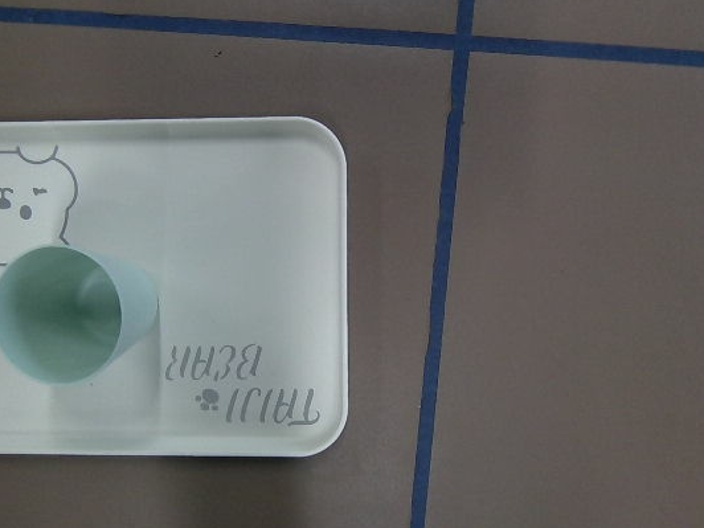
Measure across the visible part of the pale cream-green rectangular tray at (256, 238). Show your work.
Real size: about 22.3 cm
Edge pixels: (130, 121), (130, 454)
Apparent size = 454 - 121 = 333 px
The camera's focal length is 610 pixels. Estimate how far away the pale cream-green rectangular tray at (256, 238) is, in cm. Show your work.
Distance = focal length * real size / apparent size = 610 * 22.3 / 333 = 40.8 cm
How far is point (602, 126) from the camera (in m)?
0.394
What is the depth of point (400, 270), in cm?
40.4
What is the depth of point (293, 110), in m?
0.402
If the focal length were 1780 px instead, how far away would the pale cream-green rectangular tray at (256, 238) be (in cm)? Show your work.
Distance = focal length * real size / apparent size = 1780 * 22.3 / 333 = 119.2 cm
